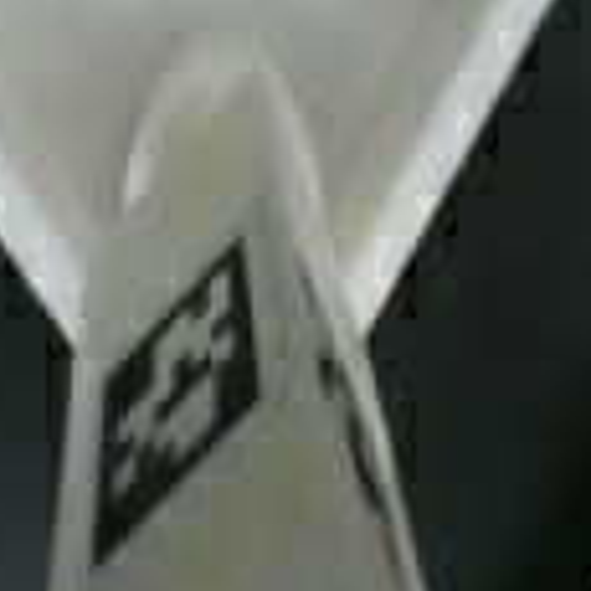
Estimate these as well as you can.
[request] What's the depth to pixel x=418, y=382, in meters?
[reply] Around 0.174 m.
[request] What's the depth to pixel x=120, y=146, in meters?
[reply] Around 0.155 m.
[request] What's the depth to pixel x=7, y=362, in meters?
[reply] Around 0.161 m.
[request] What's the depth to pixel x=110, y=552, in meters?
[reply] Around 0.074 m.
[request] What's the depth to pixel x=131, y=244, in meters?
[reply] Around 0.107 m.
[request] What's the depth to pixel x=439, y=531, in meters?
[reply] Around 0.180 m.
